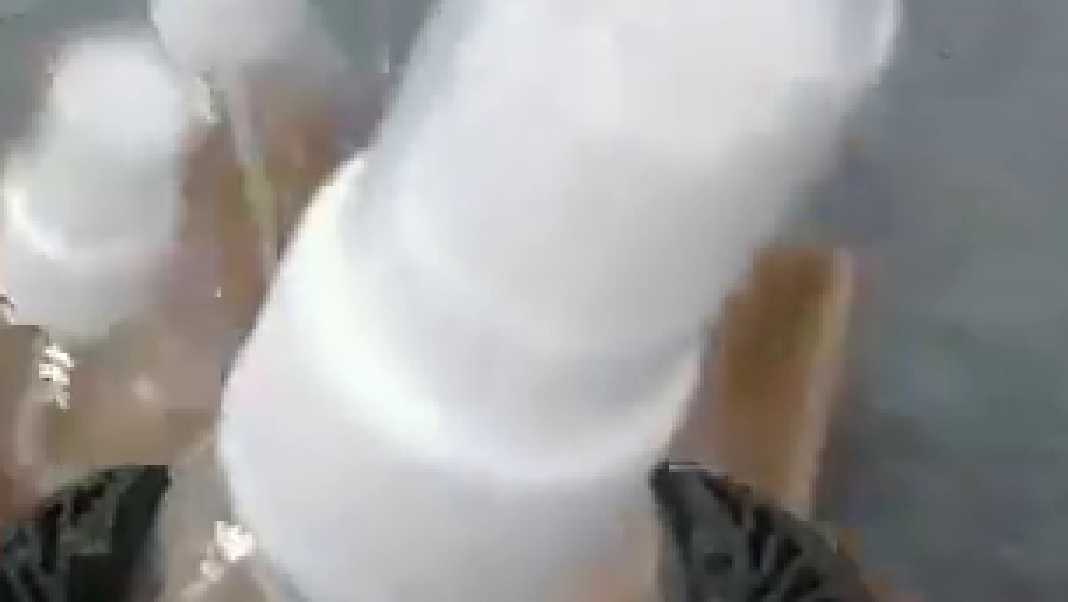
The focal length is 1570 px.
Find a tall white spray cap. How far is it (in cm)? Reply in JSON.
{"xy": [82, 222], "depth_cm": 21.4}
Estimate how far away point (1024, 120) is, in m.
0.43
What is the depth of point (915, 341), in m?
0.39
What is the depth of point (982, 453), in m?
0.37
